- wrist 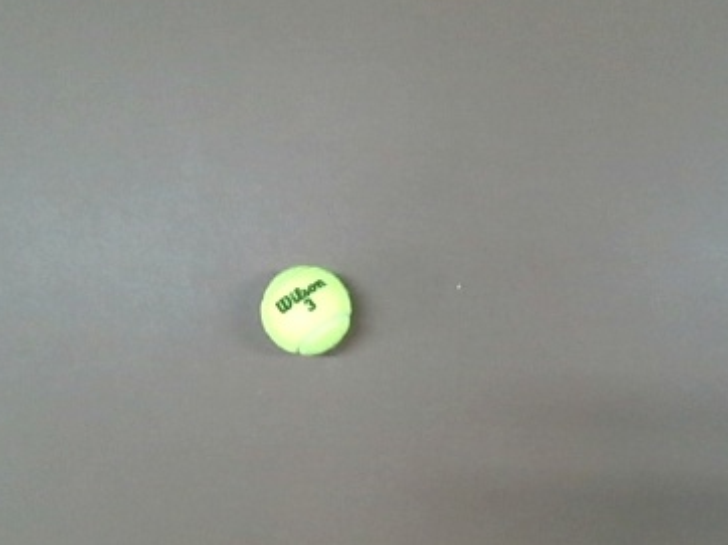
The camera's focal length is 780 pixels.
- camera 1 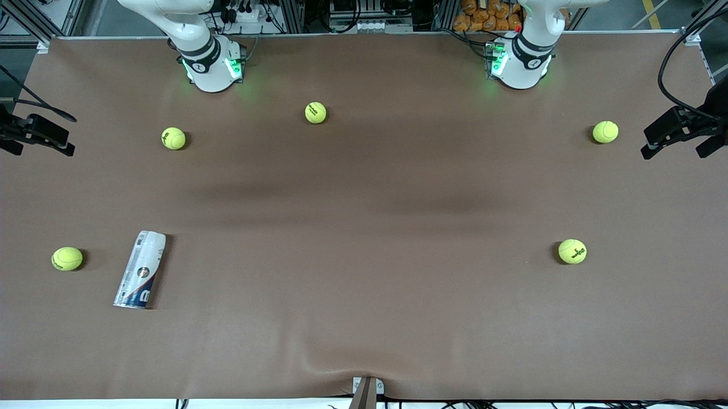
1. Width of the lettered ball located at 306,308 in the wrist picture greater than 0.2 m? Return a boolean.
False
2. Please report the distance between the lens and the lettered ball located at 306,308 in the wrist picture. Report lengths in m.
About 0.574 m.
